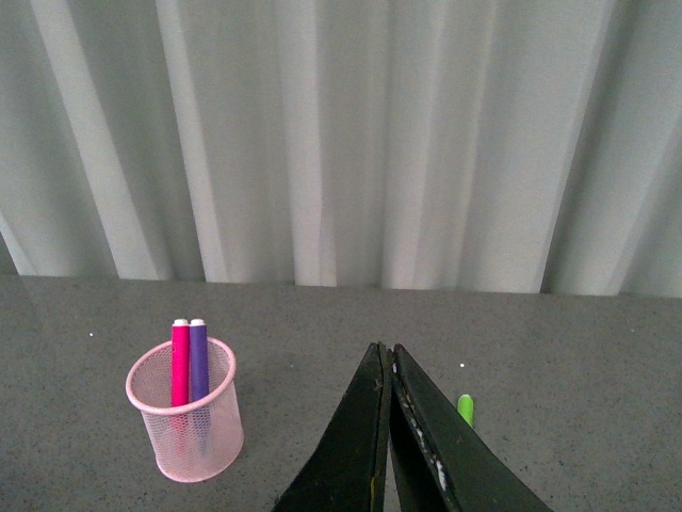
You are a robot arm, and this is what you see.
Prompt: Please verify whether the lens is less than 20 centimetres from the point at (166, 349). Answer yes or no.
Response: no

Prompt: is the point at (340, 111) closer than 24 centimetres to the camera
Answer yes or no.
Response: no

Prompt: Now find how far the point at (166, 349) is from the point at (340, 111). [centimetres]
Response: Close to 36 centimetres.

